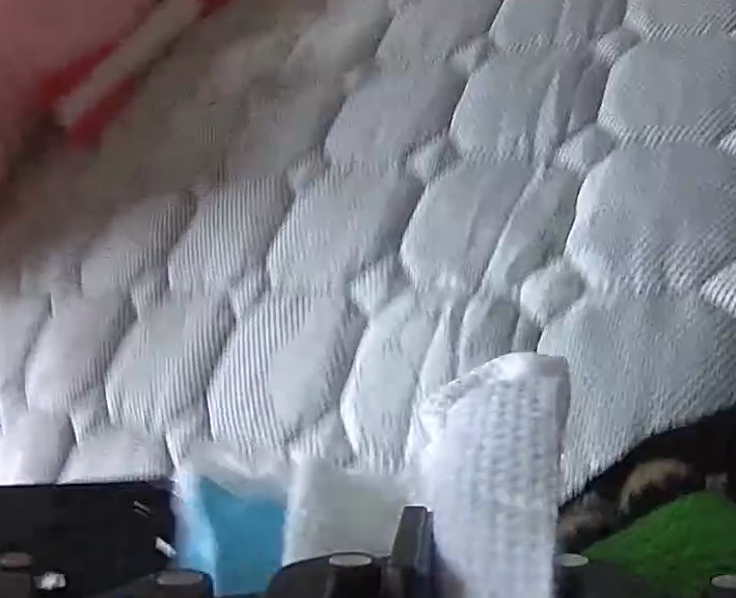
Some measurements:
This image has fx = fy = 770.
[request] Checking: how far is the spot at pixel column 411, row 384 from my camera right now? Give it in centimetres. Answer in JSON.
[reply] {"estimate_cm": 27.4}
[request] Can you tell how far the spot at pixel column 342, row 232 is from the camera? Give it in centimetres. Answer in JSON.
[reply] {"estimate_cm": 34.2}
[request] How far is the spot at pixel column 17, row 254 from where the picture was taken? Give it in centimetres. Answer in JSON.
[reply] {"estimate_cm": 48.1}
[request] distance from camera to the spot at pixel column 598, row 389? Give it in centimetres. Answer in JSON.
[reply] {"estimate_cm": 23.8}
[request] how far the spot at pixel column 50, row 590 from the spot at pixel column 17, row 254
Give it in centimetres. Answer in JSON.
[reply] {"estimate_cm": 34.5}
[request] Can you tell how far the spot at pixel column 50, row 590 is from the camera? Give it in centimetres. Answer in JSON.
[reply] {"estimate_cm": 18.8}
[request] How far away does the spot at pixel column 5, row 71 sit from the point where this was shot? Give it in centimetres. Answer in JSON.
[reply] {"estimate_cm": 48.1}
